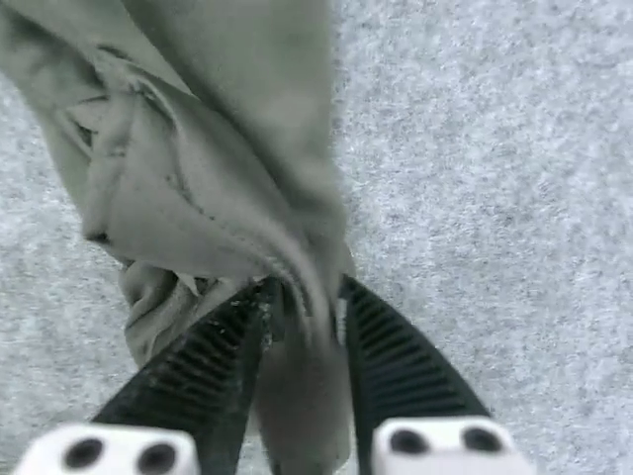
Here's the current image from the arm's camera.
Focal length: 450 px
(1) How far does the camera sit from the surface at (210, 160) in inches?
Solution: Approx. 5.2 inches
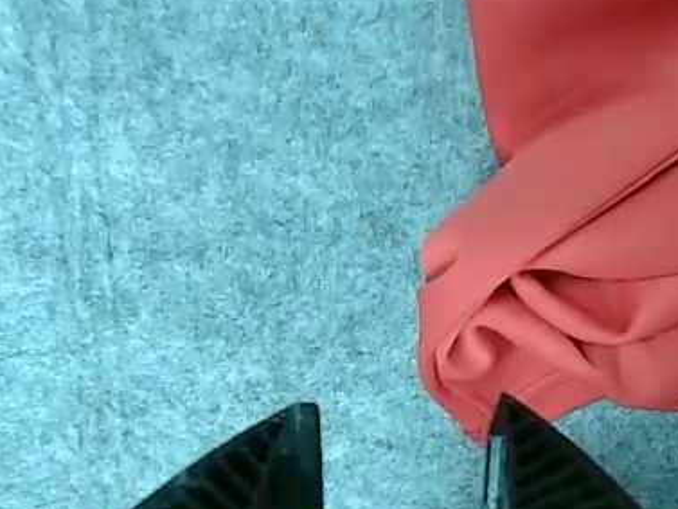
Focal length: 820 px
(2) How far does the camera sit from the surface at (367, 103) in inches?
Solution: Approx. 7.7 inches
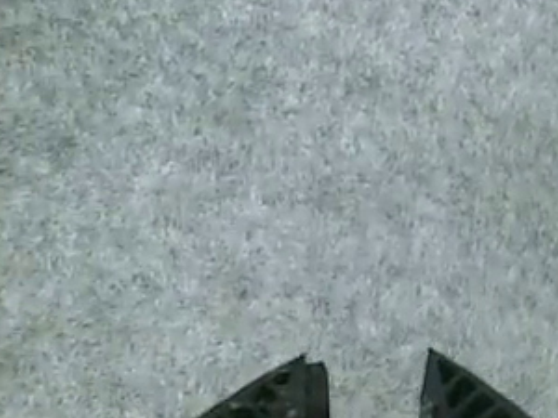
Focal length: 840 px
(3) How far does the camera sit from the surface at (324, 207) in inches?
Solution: Approx. 9.4 inches
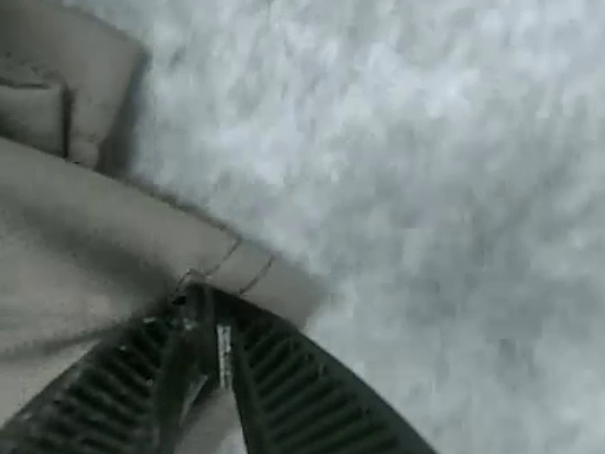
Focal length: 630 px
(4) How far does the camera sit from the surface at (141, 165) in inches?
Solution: Approx. 4.4 inches
